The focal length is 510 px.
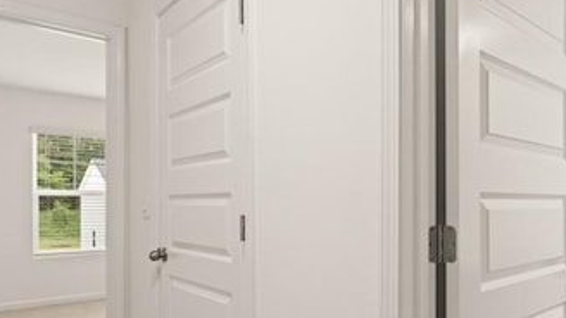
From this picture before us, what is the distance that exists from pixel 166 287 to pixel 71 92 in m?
4.61

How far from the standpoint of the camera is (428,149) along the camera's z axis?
1247mm

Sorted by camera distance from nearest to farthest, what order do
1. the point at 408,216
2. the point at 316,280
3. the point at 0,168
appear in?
the point at 408,216 → the point at 316,280 → the point at 0,168

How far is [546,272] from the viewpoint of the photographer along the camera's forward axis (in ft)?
4.90

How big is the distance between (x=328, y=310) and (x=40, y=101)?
19.0 feet

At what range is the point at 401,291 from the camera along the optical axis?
119 centimetres

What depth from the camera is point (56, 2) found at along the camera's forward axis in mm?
2832

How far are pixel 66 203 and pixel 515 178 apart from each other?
612 centimetres

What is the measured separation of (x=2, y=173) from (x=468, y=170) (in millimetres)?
5970

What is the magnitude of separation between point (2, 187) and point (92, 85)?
1.51m

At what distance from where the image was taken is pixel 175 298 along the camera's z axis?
228cm

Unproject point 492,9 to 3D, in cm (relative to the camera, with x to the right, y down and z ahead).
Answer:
(57, -40, 135)

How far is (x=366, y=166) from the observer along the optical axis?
130 centimetres

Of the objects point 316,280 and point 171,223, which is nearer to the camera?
point 316,280

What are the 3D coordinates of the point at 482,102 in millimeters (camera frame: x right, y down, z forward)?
(527, -147, 1290)

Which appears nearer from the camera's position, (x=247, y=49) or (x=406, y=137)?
(x=406, y=137)

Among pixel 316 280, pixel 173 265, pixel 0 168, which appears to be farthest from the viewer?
pixel 0 168

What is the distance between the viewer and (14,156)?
614 centimetres

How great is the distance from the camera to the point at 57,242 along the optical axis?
21.0 ft

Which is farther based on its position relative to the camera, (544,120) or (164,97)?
(164,97)

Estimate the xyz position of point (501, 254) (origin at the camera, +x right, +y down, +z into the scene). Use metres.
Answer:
(0.61, 0.27, 1.32)

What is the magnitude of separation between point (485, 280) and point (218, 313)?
105cm

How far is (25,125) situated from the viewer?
6206 mm
